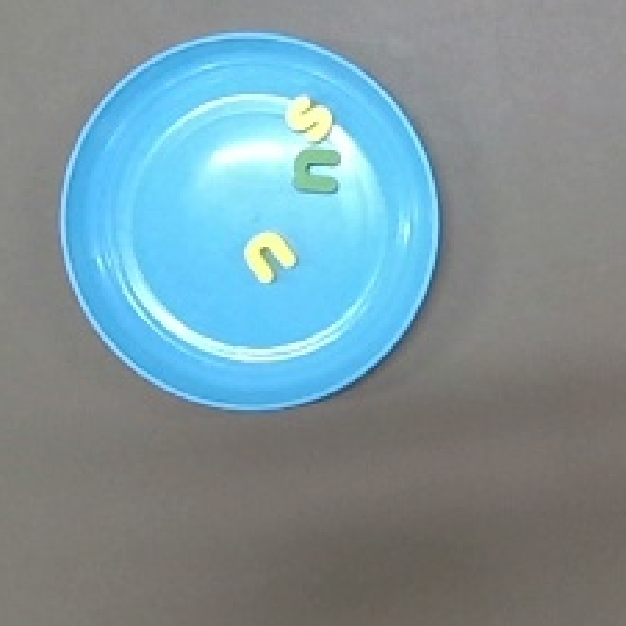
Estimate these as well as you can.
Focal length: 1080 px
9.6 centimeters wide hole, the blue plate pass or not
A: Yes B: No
B: No
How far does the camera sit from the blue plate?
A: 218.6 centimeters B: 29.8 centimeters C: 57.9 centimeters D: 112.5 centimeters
C: 57.9 centimeters
